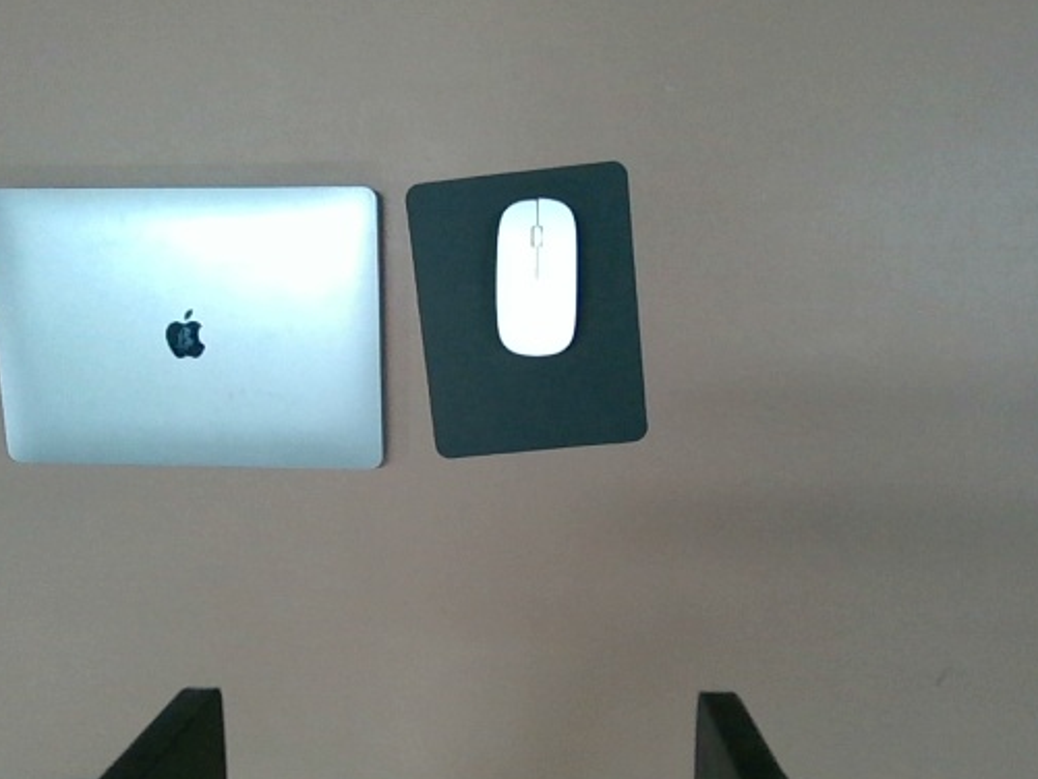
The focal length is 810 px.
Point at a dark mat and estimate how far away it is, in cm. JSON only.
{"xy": [537, 400], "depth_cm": 62.0}
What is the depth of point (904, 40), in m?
0.563
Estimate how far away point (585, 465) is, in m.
0.627
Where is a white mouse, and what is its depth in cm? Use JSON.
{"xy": [537, 280], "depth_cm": 58.3}
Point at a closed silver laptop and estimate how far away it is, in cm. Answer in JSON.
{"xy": [181, 326], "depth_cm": 61.2}
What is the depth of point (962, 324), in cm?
59.5
